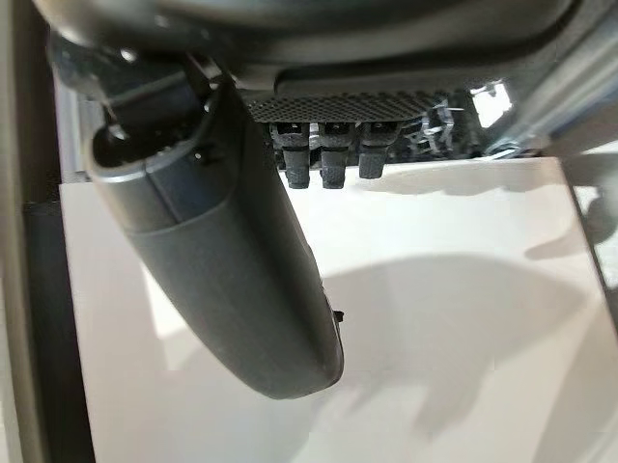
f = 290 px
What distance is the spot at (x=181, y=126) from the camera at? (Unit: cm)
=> 5 cm
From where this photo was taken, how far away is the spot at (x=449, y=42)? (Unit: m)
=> 0.05 m
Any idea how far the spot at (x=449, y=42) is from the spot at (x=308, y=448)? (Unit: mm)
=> 261 mm
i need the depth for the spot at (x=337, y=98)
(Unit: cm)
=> 7 cm
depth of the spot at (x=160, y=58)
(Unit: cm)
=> 5 cm
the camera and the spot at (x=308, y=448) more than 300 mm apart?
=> nope
